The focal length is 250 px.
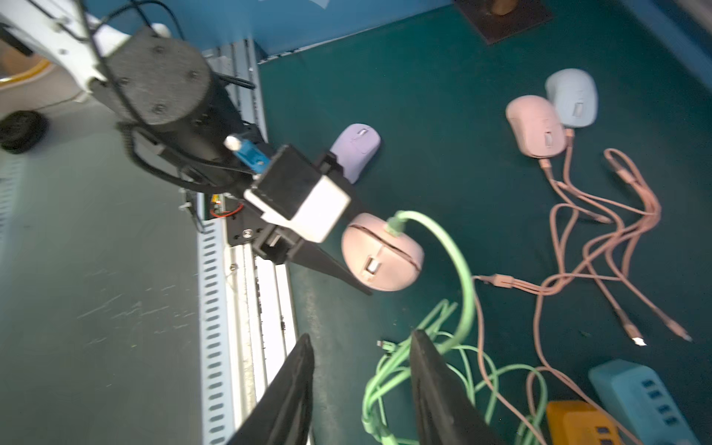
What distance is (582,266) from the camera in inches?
12.94

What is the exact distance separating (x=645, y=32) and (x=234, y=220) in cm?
80.4

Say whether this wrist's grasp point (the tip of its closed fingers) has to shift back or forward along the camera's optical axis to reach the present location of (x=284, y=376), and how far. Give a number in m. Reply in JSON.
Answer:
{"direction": "back", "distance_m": 0.023}

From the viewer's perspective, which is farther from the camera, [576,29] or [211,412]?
[576,29]

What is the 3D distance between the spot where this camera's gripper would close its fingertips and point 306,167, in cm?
8.5

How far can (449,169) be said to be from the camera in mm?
403

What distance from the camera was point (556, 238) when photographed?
0.350m

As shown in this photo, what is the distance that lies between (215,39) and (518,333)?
2.418 ft

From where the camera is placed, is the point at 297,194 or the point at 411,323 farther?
the point at 411,323

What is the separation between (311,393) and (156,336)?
1.285ft

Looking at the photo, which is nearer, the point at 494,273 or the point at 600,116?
the point at 494,273

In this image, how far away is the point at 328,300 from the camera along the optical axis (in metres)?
0.352

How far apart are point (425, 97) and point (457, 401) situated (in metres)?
0.469

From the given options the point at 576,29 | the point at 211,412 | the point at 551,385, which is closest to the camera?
the point at 551,385

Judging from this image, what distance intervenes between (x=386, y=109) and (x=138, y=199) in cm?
46.4

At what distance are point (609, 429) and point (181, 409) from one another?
49.1 cm

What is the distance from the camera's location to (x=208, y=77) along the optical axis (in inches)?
5.75

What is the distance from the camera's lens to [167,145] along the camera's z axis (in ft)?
0.523

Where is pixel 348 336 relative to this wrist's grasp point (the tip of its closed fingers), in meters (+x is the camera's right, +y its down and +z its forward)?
(-0.011, 0.108, 0.239)

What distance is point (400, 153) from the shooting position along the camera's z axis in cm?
42.2

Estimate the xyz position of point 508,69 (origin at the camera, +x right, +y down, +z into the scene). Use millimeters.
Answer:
(282, -241, 461)

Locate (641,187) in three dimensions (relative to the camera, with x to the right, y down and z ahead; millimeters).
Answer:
(410, -28, 357)

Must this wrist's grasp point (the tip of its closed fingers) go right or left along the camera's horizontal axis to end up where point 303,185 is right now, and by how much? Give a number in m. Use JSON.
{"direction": "left", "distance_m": 0.028}

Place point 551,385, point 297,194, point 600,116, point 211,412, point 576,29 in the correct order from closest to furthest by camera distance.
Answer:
point 297,194 < point 551,385 < point 211,412 < point 600,116 < point 576,29

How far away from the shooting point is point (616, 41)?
46.1cm

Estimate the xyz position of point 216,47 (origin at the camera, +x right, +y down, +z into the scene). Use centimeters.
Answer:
(-30.9, -33.2, 54.9)

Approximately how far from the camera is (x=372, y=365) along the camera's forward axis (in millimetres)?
320
